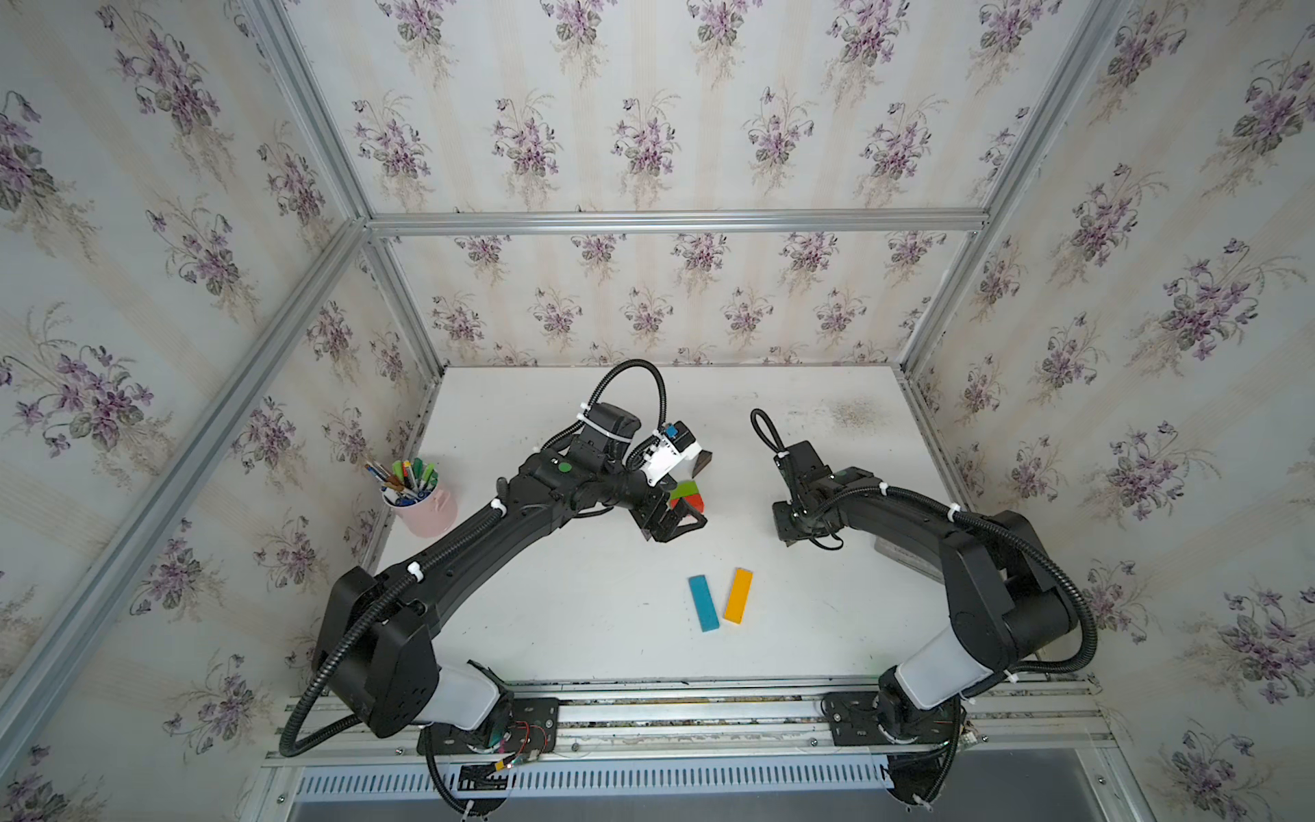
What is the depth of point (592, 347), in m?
1.221
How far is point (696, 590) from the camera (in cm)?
86.8
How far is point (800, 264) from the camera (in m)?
1.073
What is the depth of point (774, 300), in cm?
114.1
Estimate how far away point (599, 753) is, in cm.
72.8
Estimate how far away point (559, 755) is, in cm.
72.7
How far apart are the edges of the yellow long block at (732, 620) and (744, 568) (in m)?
0.090
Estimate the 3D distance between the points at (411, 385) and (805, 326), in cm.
93.3
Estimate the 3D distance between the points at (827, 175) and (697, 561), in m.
0.754
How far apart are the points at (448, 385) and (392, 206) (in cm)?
42.1
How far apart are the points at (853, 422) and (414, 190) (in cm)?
101.0
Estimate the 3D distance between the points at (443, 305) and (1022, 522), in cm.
110.7
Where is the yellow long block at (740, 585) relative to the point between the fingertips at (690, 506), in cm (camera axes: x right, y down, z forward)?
9.7, 16.2, 12.4
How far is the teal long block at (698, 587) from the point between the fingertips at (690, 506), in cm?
19.6
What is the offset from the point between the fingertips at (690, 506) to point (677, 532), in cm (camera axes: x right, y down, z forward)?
-2.1, 2.3, -7.2
